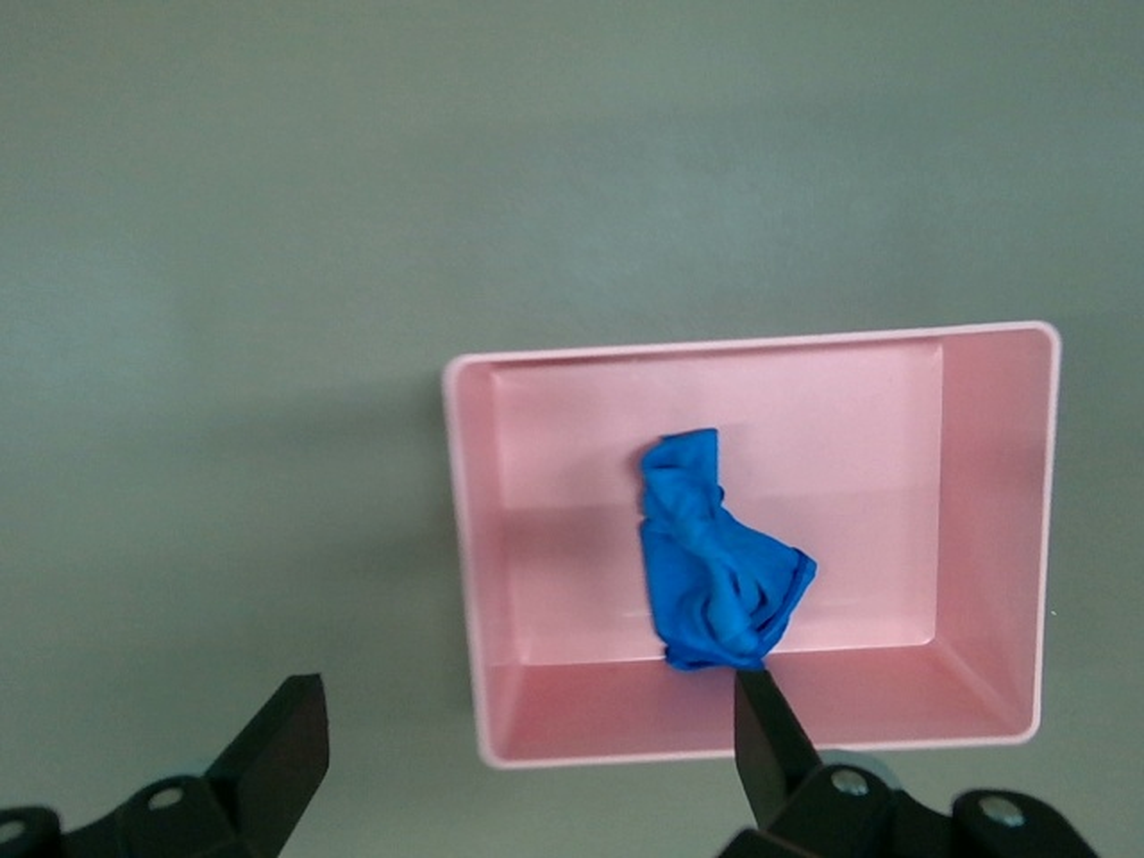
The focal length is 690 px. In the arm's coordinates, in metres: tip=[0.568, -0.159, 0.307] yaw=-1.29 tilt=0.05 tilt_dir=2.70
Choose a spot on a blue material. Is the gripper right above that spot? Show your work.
Blue material: at (724, 581)
Going straight down, the gripper lands at: (572, 450)
Offset right in the picture ≈ 0.091 m
Offset up in the picture ≈ -0.064 m
Picture right, in the arm's axes = (cos(yaw), sin(yaw)) = (cos(-1.29), sin(-1.29)) = (0.277, -0.961)
Picture up, in the arm's axes = (-sin(yaw), cos(yaw)) = (0.961, 0.277)
Move = offset right × picture right + offset up × picture up = 0.091 × (0.277, -0.961) + (-0.064) × (0.961, 0.277) = (-0.036, -0.105) m
Goal = tip + move = (0.568, -0.159) + (-0.036, -0.105) = (0.532, -0.264) m
Length of the move = √((-0.036)² + (-0.105)²) = 0.111 m
Lined up (within 0.02 m)? 0.111 ≥ 0.02, so no
